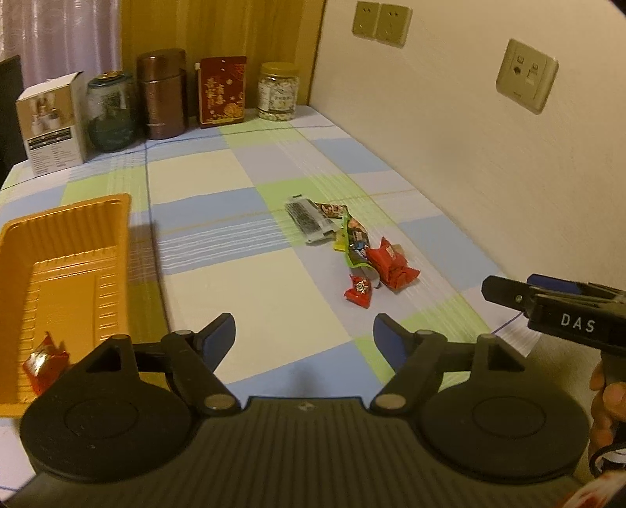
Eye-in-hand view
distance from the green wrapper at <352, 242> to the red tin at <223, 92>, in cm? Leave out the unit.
46.2

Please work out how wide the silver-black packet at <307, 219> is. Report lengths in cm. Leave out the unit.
4.0

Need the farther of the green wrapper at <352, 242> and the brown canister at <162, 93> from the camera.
brown canister

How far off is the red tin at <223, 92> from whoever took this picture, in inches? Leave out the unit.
22.3

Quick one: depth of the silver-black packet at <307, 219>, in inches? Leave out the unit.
15.5

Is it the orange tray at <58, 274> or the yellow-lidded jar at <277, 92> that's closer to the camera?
orange tray

